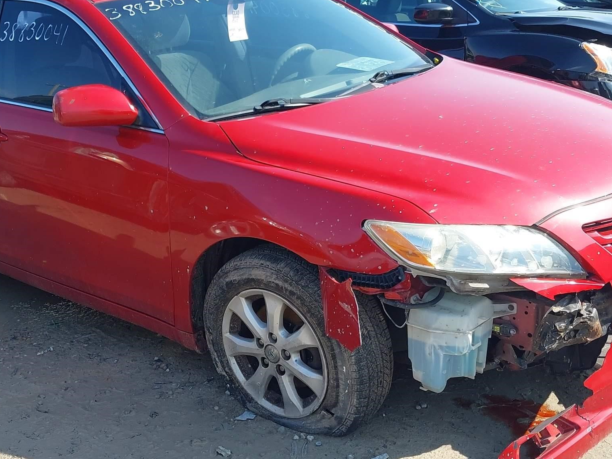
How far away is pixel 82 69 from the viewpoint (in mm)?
3649

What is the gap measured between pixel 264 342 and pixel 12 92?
1.86 metres

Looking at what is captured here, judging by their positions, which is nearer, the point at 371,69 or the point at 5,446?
the point at 5,446

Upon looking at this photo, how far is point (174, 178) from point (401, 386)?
4.37ft

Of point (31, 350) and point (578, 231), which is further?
point (31, 350)

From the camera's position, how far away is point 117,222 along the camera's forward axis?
3521 millimetres

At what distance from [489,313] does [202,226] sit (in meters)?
1.15

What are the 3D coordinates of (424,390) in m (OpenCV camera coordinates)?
(0.48, 0.66, 3.37)

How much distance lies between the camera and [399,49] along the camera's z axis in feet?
14.1

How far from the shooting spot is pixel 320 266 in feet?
9.48

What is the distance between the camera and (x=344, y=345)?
2.91 metres

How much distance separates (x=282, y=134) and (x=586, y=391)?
1.65m

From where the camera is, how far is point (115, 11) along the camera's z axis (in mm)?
3673

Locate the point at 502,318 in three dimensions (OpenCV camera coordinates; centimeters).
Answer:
(66, 30, 280)

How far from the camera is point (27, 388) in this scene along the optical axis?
12.2 ft

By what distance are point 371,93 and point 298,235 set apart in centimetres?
100

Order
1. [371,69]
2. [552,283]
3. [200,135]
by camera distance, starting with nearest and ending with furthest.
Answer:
[552,283], [200,135], [371,69]

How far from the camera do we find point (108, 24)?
3576 millimetres

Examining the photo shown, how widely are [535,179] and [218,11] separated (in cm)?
178

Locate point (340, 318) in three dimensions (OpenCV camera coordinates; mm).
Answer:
(119, 311, 2881)

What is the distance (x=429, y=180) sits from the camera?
9.26 feet

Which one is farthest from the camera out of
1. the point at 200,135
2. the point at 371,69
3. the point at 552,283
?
the point at 371,69

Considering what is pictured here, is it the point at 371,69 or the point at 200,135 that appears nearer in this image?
the point at 200,135
